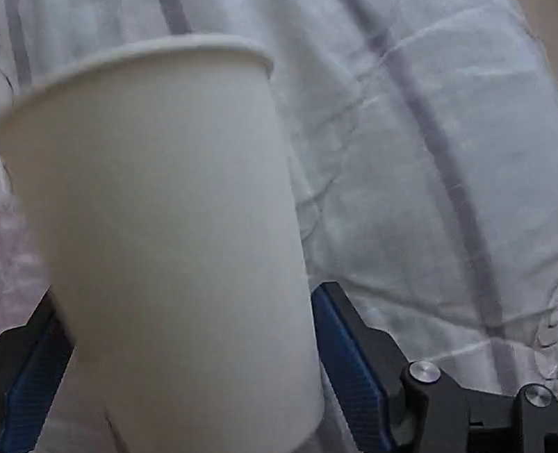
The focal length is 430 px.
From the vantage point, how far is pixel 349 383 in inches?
3.88

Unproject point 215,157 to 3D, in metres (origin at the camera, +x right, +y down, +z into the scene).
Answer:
(-0.014, -0.015, 0.091)

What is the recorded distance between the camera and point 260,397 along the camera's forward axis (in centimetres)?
9.9

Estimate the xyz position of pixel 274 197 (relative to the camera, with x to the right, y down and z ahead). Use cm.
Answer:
(-0.1, -0.7, 10.4)

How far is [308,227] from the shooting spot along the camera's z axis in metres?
0.142

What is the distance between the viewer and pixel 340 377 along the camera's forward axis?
10.5cm

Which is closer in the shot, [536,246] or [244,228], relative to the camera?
[244,228]

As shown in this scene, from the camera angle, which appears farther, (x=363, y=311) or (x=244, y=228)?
(x=363, y=311)

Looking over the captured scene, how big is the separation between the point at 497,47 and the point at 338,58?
0.069 meters

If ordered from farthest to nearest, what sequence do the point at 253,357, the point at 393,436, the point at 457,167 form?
the point at 457,167, the point at 253,357, the point at 393,436

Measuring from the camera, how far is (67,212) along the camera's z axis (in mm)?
84

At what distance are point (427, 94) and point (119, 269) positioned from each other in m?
0.114

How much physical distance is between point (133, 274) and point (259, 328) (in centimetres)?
3.2

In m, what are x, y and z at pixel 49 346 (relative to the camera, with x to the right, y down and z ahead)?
(-0.056, 0.032, 0.093)

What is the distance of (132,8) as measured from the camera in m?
0.152

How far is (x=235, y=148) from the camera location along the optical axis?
0.094 metres

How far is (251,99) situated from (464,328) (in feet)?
0.341

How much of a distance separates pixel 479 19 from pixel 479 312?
11.1 centimetres

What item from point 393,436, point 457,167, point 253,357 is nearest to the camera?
point 393,436

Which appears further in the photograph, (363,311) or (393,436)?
(363,311)

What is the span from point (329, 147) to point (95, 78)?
0.084 m

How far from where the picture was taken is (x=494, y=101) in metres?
0.140

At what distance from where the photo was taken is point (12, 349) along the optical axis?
84mm
